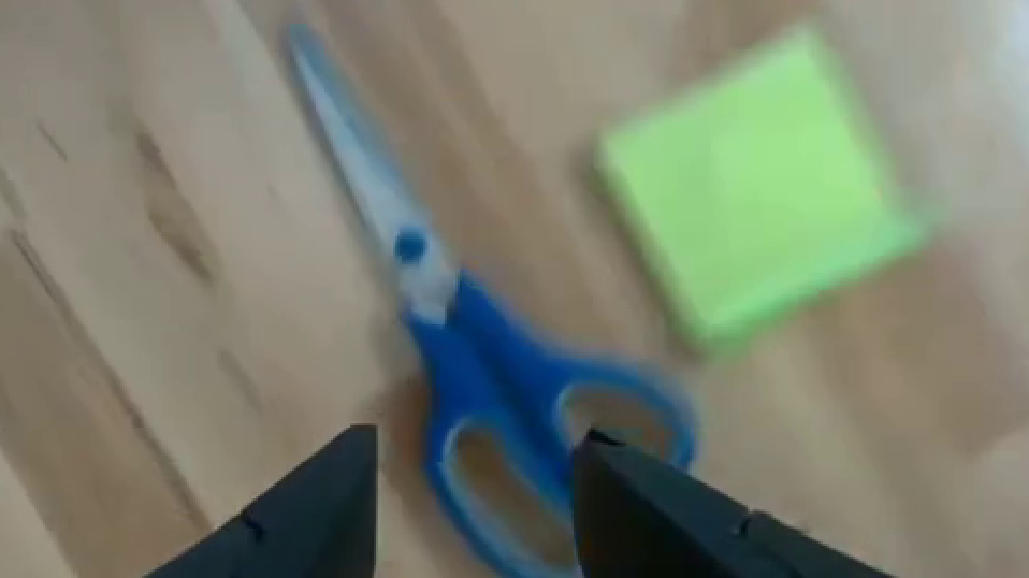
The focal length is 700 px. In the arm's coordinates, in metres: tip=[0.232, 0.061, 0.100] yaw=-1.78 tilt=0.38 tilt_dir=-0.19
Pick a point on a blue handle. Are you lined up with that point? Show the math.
Blue handle: pixel (467, 405)
Spot straight below the gripper: (451, 404)
Error right in the picture: about 0.005 m
Error up in the picture: about 0.000 m
Picture right, in the arm's axes = (cos(yaw), sin(yaw)) = (cos(-1.78), sin(-1.78)) = (-0.208, -0.978)
Picture up, in the arm's axes = (-sin(yaw), cos(yaw)) = (0.978, -0.208)
Move = error right * picture right + error up * picture up = 0.005 * (-0.208, -0.978) + 0.000 * (0.978, -0.208) = (-0.001, -0.005) m
New position = tip + move = (0.232, 0.061) + (-0.001, -0.005) = (0.231, 0.056) m
Length of the move = sqrt((-0.001)^2 + (-0.005)^2) = 0.005 m
Lined up (within 0.02 m)? 0.005 < 0.02, so yes
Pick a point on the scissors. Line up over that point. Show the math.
Scissors: pixel (503, 377)
Spot straight below the gripper: (451, 404)
Error right in the picture: about 0.017 m
Error up in the picture: about 0.009 m
Picture right, in the arm's axes = (cos(yaw), sin(yaw)) = (cos(-1.78), sin(-1.78)) = (-0.208, -0.978)
Picture up, in the arm's axes = (-sin(yaw), cos(yaw)) = (0.978, -0.208)
Move = error right * picture right + error up * picture up = 0.017 * (-0.208, -0.978) + 0.009 * (0.978, -0.208) = (0.005, -0.018) m
New position = tip + move = (0.232, 0.061) + (0.005, -0.018) = (0.237, 0.043) m
Length of the move = sqrt(0.005^2 + (-0.018)^2) = 0.019 m
Lined up before the move (within 0.02 m)? 0.019 < 0.02, so yes
